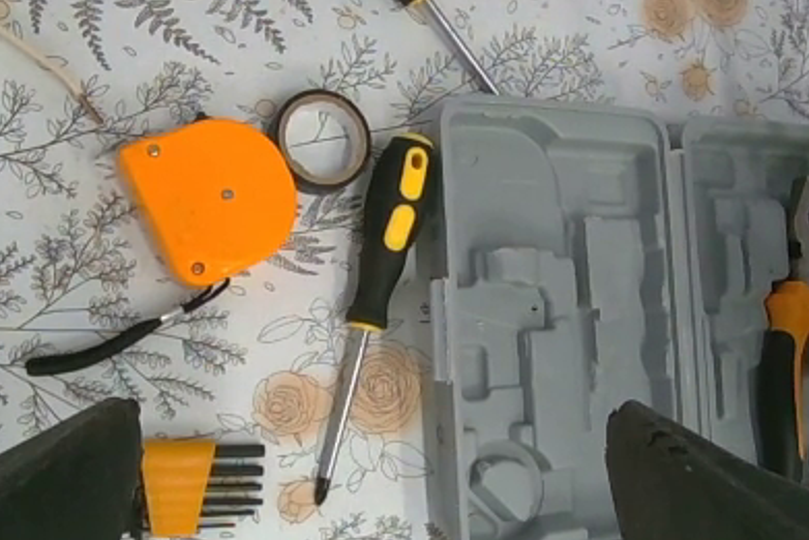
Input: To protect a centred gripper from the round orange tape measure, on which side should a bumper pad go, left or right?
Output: left
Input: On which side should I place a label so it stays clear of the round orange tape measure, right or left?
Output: right
